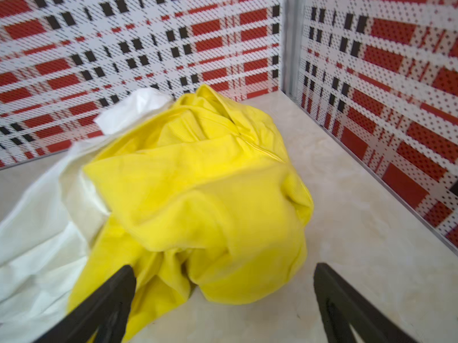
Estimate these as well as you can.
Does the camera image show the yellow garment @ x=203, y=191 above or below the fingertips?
above
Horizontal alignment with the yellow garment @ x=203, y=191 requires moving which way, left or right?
left
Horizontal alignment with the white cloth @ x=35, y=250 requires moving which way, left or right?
left
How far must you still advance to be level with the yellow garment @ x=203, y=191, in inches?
about 2.7 inches
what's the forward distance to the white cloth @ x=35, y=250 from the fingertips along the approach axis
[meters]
about 0.083 meters
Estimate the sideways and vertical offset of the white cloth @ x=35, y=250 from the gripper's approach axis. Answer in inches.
left: 7.8 inches and down: 3.0 inches
